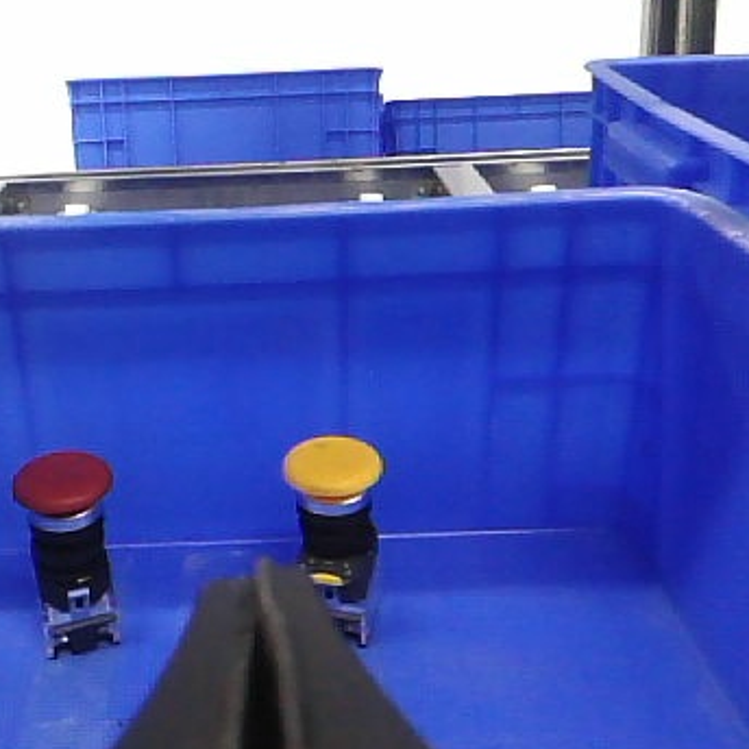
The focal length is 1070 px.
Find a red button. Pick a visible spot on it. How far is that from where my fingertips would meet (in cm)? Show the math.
Where the fingertips would meet: pixel (264, 657), depth: about 11.7 cm
Red button: pixel (64, 488), depth: about 41.1 cm
Forward = object depth - fingertip depth = 41.1 - 11.7 = 29.4 cm
Right of the fingertips: about -6.9 cm
Down from the fingertips: about 1.6 cm
Distance = sqrt(forward^2 + right^2 + down^2) = sqrt(29.4^2 + (-6.9)^2 + 1.6^2) = 30.2 cm
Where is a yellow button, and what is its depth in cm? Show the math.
Pixel: (332, 469)
Opposite edges: (284, 470), (384, 470)
Span in pixels = 384 - 284 = 100 px
Actual span: about 3.8 cm
Depth = focal length * actual span / span in pixels = 1070 * 3.8 / 100 = 40.7 cm
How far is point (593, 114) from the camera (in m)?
0.726
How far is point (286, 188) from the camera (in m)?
1.122
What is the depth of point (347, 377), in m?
0.465
